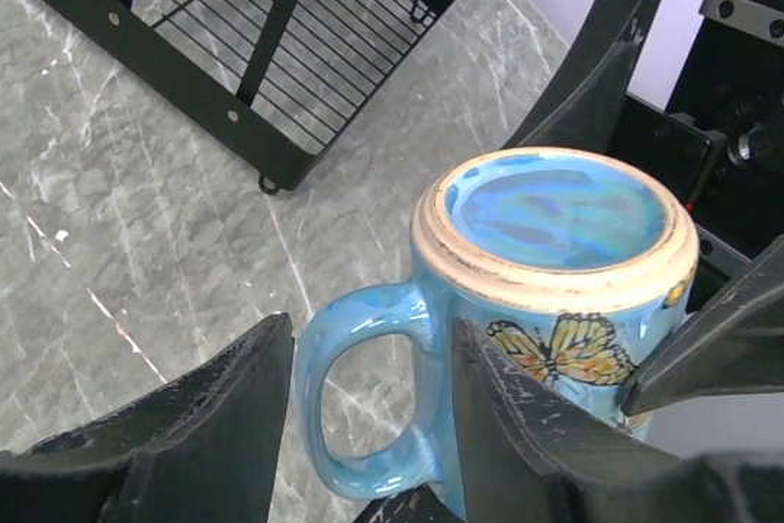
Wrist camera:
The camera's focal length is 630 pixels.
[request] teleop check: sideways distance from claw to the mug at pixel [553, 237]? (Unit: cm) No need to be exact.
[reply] right: 5
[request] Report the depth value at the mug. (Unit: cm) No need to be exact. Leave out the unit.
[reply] 18
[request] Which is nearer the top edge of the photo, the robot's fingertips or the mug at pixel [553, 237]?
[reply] the mug at pixel [553, 237]
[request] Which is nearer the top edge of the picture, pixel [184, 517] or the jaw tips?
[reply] the jaw tips
